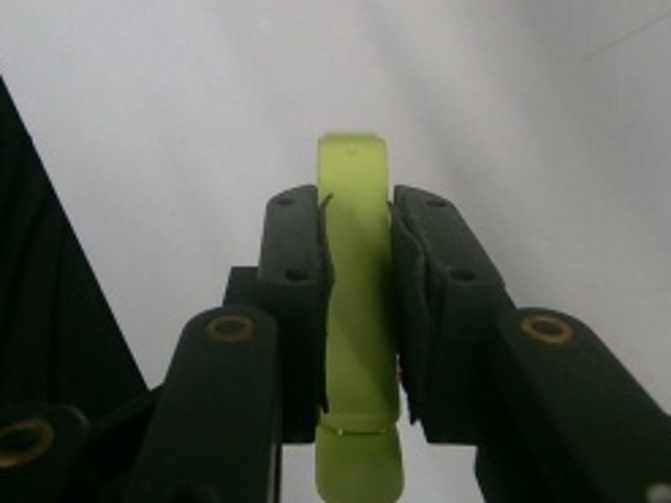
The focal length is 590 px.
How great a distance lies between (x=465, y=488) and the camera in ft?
0.76

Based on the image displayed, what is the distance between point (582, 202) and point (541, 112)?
3.8 centimetres

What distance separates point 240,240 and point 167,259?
32 mm

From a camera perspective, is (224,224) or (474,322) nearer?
(474,322)

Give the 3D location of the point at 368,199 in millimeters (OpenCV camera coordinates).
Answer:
(6, -9, 107)

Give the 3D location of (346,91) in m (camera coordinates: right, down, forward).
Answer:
(0.004, -0.064, 0.234)

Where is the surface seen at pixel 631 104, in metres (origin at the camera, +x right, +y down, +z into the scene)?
(0.112, -0.056, 0.225)

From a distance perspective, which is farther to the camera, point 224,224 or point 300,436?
point 224,224

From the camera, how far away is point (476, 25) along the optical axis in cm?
23.0

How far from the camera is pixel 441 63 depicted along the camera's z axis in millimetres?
231

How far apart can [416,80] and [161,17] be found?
0.11 metres

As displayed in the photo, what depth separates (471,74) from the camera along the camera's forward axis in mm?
231

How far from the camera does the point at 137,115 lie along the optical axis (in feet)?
0.79

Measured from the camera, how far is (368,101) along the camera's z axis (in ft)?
0.77

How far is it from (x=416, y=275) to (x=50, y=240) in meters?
0.27

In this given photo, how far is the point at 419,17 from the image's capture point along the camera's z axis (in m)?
0.23

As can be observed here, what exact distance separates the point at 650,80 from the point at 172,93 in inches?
7.37

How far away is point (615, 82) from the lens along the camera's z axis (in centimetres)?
22.6

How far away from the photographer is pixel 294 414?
0.08 metres

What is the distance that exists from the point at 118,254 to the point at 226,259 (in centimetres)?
4.6

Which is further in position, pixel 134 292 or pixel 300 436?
pixel 134 292
